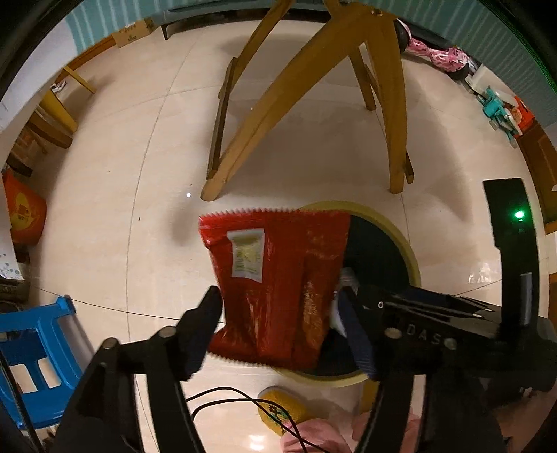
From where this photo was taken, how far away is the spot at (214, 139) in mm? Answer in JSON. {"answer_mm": 390}
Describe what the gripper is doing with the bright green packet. The packet is dark red rather than bright green, and the gripper is holding it between its fingers.
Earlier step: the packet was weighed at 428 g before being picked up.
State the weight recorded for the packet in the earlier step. The packet was recorded as weighing 428 g.
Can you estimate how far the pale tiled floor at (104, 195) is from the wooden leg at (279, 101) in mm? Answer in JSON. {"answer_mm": 643}
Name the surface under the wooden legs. A pale tiled floor.
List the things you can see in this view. A dark red packet, a black gripper, a round dark-centred container with a tan rim, wooden legs, a blue plastic stool or chair, cables and a tiled floor are in view.
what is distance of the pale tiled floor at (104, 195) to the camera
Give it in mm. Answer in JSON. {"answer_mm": 523}
